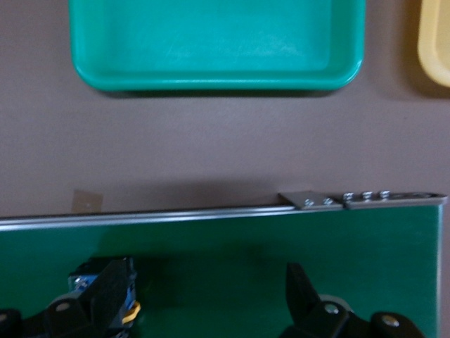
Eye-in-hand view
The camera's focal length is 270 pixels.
Measured left/right from the fingertips, the yellow tray at (434, 15) sits 187 millimetres right.
Relative to the jaws, the side-to-side position of the green tray at (135, 45) is 74 millimetres left.
The TCP, moving up or down in the tool frame to center on the yellow tray at (434, 15), needs to go 181 millimetres up.
Along where the gripper points, the separation between its tips and the green tray at (135, 45) is 110 millimetres.
In the wrist camera frame, the gripper points at the green tray at (135, 45) by going up.
The yellow tray at (434, 15) is at a depth of 228 millimetres.
